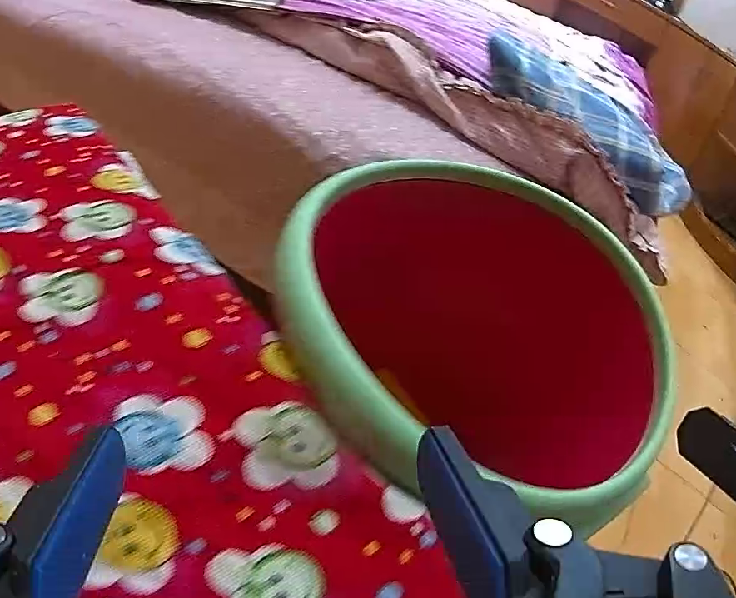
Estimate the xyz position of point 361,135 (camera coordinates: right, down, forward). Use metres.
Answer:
(-0.004, -0.210, 0.639)

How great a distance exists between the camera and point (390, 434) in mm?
187

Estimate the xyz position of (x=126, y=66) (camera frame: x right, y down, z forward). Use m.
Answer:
(-0.381, -0.388, 0.711)

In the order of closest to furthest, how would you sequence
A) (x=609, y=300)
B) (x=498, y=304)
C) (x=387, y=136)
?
1. (x=609, y=300)
2. (x=498, y=304)
3. (x=387, y=136)

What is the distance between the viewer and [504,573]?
0.235 ft

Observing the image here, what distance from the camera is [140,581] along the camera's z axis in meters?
0.137

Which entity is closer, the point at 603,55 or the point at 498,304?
the point at 498,304

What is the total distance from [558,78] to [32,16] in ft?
3.319

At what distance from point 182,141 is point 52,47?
0.405 meters

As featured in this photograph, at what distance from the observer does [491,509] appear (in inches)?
3.42

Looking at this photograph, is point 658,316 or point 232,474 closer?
point 232,474

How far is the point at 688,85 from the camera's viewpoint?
6.758ft

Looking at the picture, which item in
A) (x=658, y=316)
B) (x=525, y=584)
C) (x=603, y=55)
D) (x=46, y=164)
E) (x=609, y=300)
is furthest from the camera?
(x=603, y=55)

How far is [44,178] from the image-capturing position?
0.839 ft

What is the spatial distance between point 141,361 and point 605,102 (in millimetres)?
696

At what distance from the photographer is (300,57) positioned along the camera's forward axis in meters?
0.773

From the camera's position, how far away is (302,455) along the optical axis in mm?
183

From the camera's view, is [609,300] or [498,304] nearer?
[609,300]

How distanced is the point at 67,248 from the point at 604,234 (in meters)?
0.335

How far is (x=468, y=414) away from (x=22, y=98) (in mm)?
1113

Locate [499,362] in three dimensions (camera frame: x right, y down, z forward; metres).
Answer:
(0.111, 0.052, 0.417)

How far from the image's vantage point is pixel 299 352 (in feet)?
0.679

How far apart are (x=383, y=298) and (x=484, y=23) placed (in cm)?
111.3
